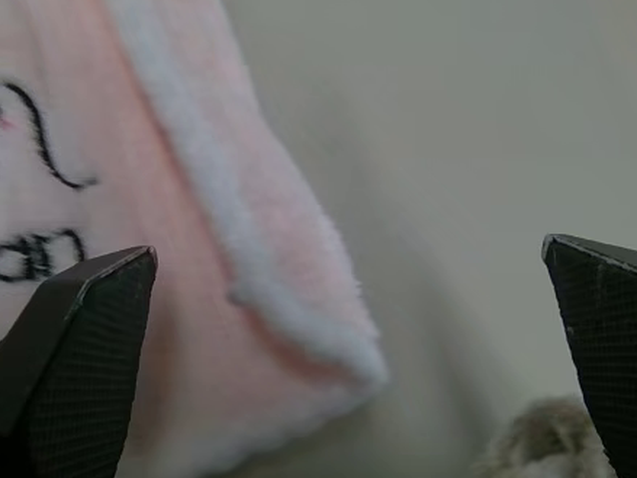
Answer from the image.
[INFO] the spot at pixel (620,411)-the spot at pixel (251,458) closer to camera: The spot at pixel (620,411).
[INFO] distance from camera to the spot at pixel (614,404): 8.4 centimetres.
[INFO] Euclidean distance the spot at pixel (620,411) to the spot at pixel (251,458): 6.7 centimetres.
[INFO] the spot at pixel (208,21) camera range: 14.6 centimetres.
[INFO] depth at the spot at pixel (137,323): 9.0 centimetres.
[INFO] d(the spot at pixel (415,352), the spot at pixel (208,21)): 10.3 centimetres.
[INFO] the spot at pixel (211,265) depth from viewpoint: 12.1 centimetres.
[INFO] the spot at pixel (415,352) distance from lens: 15.7 centimetres.
